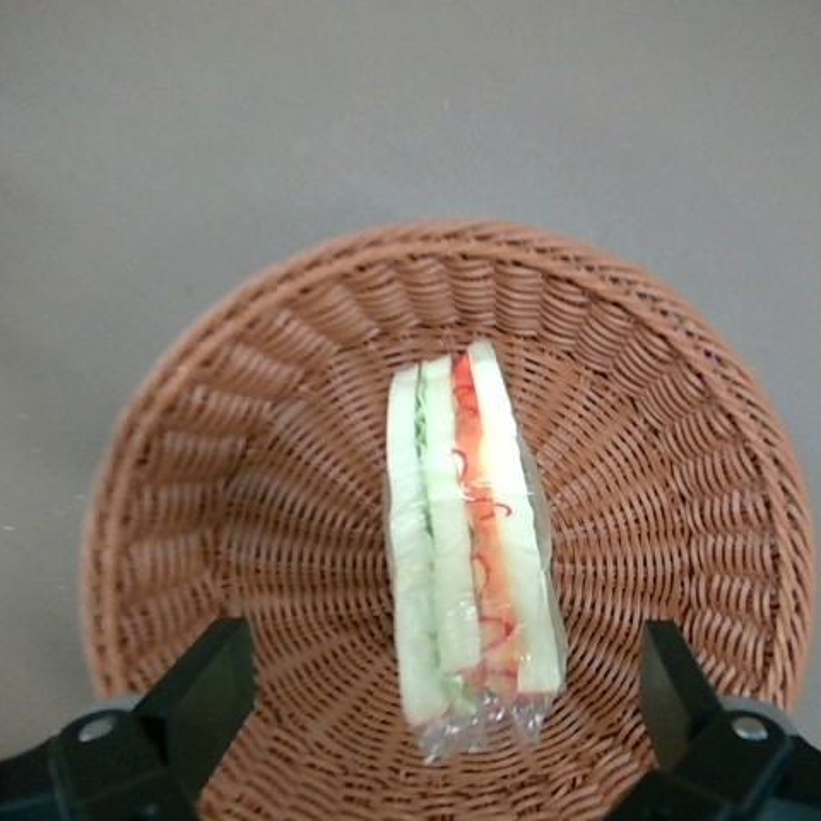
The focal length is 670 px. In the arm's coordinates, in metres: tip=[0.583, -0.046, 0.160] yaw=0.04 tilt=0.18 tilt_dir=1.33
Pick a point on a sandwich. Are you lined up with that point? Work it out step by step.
Sandwich: at (466, 544)
Going straight down, the gripper lands at: (454, 583)
Gap right in the image ≈ 0.004 m
Gap up in the image ≈ 0.011 m
Image right, in the arm's axes = (cos(yaw), sin(yaw)) = (cos(0.04), sin(0.04)) = (0.999, 0.040)
Image up, in the arm's axes = (-sin(yaw), cos(yaw)) = (-0.040, 0.999)
Move = gap right × image right + gap up × image up = 0.004 × (0.999, 0.040) + 0.011 × (-0.040, 0.999) = (0.004, 0.011) m
Goal = tip + move = (0.583, -0.046) + (0.004, 0.011) = (0.587, -0.035) m
Distance to move = √(0.004² + 0.011²) = 0.012 m
Lined up (within 0.02 m)? 0.012 < 0.02, so yes
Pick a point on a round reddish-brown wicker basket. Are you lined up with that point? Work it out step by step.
Round reddish-brown wicker basket: at (667, 430)
Going straight down, the gripper lands at: (454, 583)
Gap right in the image ≈ 0.097 m
Gap up in the image ≈ 0.046 m
Image right, in the arm's axes = (cos(yaw), sin(yaw)) = (cos(0.04), sin(0.04)) = (0.999, 0.040)
Image up, in the arm's axes = (-sin(yaw), cos(yaw)) = (-0.040, 0.999)
Move = gap right × image right + gap up × image up = 0.097 × (0.999, 0.040) + 0.046 × (-0.040, 0.999) = (0.095, 0.050) m
Goal = tip + move = (0.583, -0.046) + (0.095, 0.050) = (0.678, 0.004) m
Distance to move = √(0.095² + 0.050²) = 0.107 m
Lined up (within 0.02 m)? 0.107 ≥ 0.02, so no
